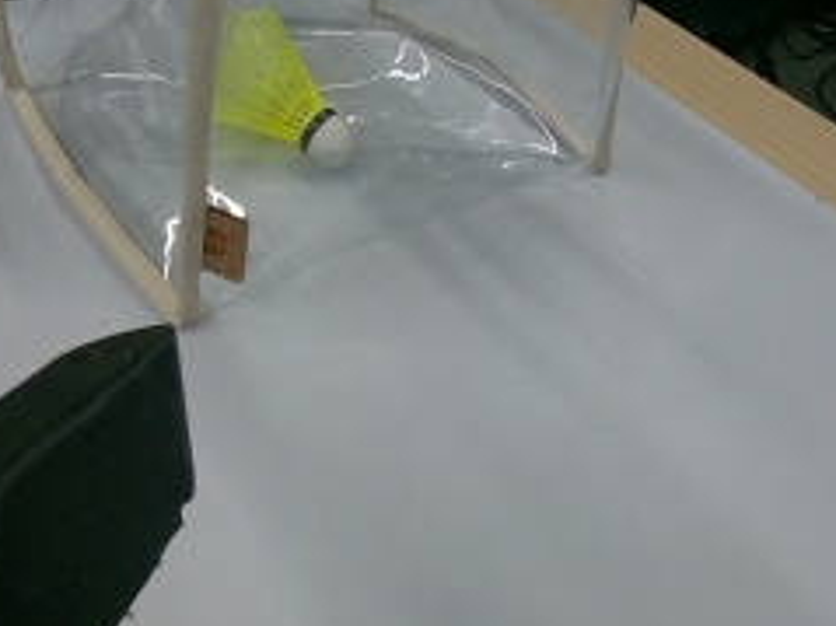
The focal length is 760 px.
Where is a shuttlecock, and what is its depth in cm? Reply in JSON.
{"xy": [267, 99], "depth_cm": 37.5}
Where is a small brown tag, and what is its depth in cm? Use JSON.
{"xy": [222, 225], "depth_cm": 29.4}
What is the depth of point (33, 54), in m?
0.41
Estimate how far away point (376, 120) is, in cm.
41.6
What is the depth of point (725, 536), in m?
0.28
